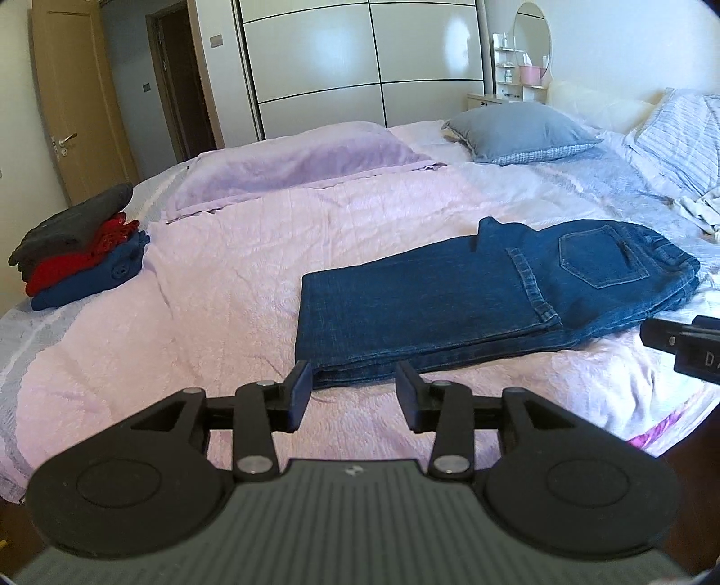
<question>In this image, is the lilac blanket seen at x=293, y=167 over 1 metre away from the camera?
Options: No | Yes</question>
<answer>No</answer>
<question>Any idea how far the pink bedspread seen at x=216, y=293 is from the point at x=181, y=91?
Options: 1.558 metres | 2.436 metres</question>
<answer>2.436 metres</answer>
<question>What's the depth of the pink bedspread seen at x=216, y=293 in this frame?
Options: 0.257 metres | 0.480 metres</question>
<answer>0.480 metres</answer>
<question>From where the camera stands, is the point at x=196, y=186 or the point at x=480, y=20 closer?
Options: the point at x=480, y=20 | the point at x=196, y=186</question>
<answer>the point at x=196, y=186</answer>
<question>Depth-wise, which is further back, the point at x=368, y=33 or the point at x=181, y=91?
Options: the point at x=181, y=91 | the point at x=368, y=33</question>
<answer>the point at x=181, y=91</answer>
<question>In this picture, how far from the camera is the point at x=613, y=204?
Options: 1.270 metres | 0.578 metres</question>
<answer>0.578 metres</answer>
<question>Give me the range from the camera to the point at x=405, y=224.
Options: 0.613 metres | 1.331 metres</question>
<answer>0.613 metres</answer>
